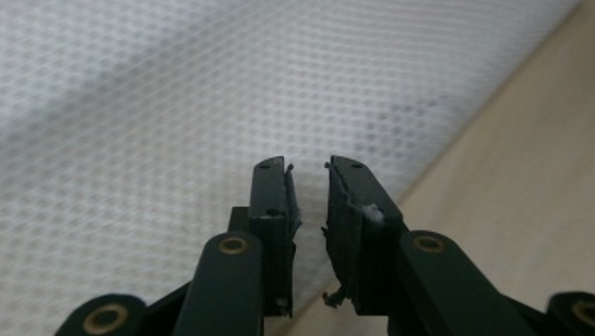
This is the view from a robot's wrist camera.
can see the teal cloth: NO
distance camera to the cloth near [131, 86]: 13.7 centimeters
